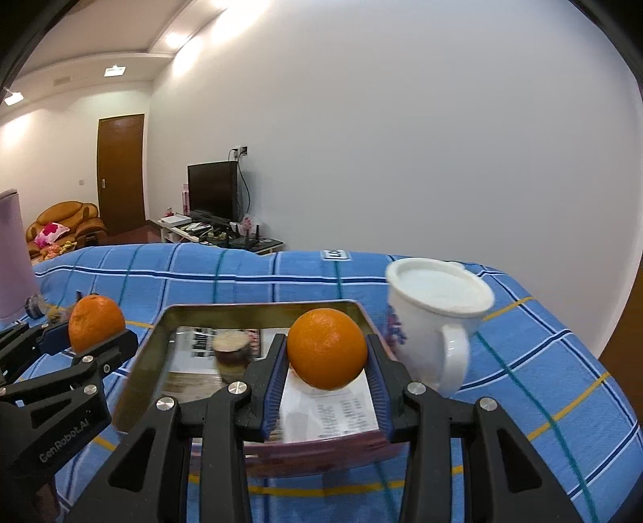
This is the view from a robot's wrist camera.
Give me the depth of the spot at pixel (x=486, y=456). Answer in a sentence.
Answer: The camera sees the spot at pixel (x=486, y=456) at a depth of 4.2 centimeters.
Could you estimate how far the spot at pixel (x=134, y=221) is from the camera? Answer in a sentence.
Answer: The distance from the camera to the spot at pixel (x=134, y=221) is 328.0 centimeters.
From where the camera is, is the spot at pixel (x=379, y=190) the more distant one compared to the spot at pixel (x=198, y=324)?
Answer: yes
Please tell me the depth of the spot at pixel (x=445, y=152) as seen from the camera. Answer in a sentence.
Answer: The estimated depth of the spot at pixel (x=445, y=152) from the camera is 86.7 centimeters.
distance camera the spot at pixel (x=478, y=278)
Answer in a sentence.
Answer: The spot at pixel (x=478, y=278) appears at a camera distance of 20.6 centimeters.
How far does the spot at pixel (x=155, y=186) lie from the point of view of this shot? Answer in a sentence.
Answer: The range from the camera to the spot at pixel (x=155, y=186) is 293.7 centimeters.
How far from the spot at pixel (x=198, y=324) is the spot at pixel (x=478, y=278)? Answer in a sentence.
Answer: The 3D distance between the spot at pixel (x=478, y=278) and the spot at pixel (x=198, y=324) comes to 28.8 centimeters.
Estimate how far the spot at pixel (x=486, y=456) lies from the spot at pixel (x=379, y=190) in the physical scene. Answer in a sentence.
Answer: The distance separating the spot at pixel (x=379, y=190) and the spot at pixel (x=486, y=456) is roughly 119.4 centimeters.
